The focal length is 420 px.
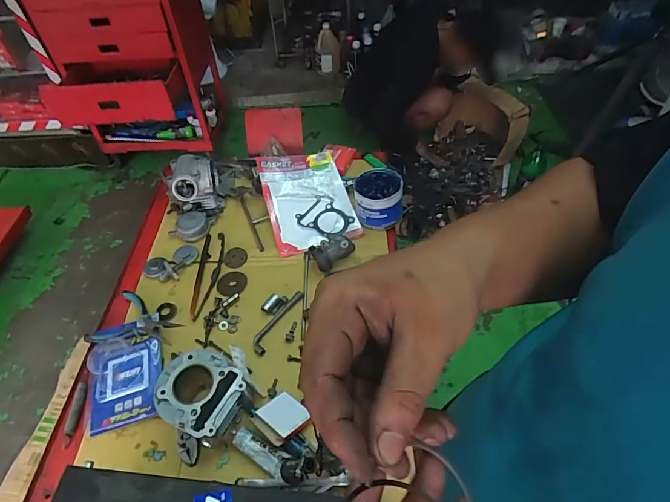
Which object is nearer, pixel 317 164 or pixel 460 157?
pixel 317 164

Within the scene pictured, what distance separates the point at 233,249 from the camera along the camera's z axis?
911 millimetres

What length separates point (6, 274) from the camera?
1.780 metres

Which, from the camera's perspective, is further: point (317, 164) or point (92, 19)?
point (92, 19)

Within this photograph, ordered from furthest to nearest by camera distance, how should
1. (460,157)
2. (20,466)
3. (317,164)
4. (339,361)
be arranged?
(460,157) → (20,466) → (317,164) → (339,361)

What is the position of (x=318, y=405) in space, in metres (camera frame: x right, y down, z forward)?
(-0.008, 0.068, 0.187)

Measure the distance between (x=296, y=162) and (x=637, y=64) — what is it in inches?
46.81

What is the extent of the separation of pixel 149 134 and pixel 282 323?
1.796m

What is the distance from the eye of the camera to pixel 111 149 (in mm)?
2186

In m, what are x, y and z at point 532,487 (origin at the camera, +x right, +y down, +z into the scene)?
(0.110, 0.132, 0.245)

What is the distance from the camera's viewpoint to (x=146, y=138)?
215.3 cm

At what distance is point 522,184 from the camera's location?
1856 millimetres

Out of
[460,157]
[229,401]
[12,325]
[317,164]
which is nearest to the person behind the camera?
[229,401]

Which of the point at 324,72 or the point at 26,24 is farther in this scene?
the point at 324,72

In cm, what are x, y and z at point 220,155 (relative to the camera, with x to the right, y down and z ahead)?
(-65.7, -54.1, 235.6)

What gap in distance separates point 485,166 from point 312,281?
1.567 metres

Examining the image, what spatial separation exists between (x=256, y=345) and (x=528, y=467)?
0.571 metres

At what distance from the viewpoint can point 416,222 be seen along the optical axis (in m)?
1.799

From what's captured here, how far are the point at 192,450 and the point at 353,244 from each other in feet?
1.574

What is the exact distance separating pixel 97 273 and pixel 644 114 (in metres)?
2.853

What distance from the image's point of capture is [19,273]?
1772 mm

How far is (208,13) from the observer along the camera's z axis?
235.9cm

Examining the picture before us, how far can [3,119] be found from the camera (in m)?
2.102
